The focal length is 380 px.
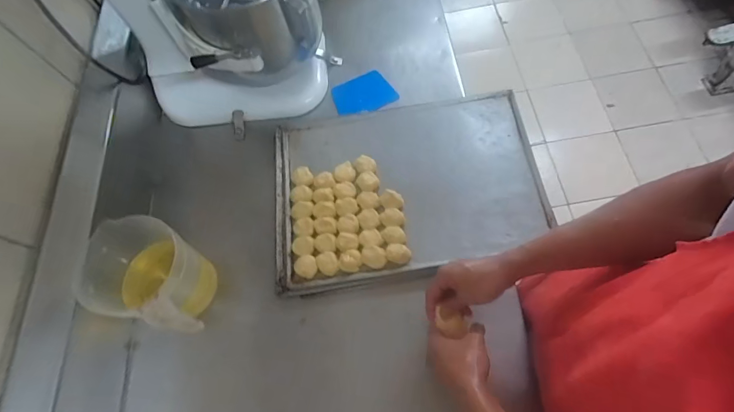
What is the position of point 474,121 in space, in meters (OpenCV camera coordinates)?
(0.205, -0.159, 0.720)

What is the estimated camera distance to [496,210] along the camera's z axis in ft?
2.118

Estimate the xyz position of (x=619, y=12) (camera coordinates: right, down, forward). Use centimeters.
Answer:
(124.6, -95.3, 183.7)

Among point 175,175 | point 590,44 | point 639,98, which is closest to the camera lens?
point 175,175

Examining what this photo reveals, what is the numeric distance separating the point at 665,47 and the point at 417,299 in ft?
6.092

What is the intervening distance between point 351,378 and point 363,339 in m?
0.062

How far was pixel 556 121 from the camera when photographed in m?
1.638

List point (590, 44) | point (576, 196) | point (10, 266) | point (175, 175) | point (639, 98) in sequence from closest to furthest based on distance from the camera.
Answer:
1. point (10, 266)
2. point (175, 175)
3. point (576, 196)
4. point (639, 98)
5. point (590, 44)

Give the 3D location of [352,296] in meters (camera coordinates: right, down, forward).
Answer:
(-0.023, 0.154, 0.646)

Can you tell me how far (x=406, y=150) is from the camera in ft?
2.386

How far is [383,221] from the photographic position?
25.79 inches

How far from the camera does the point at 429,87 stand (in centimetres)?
80.2

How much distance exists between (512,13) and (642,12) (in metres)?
0.604

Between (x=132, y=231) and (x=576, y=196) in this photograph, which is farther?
(x=576, y=196)

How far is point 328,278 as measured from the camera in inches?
25.17

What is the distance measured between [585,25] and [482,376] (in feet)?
6.624

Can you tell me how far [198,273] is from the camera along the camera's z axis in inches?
25.49

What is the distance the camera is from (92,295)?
53.1 cm

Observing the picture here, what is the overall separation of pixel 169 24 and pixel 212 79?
125 millimetres

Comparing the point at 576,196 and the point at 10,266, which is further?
the point at 576,196

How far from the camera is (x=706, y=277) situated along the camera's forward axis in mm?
243

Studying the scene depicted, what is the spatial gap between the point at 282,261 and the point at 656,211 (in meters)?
0.539
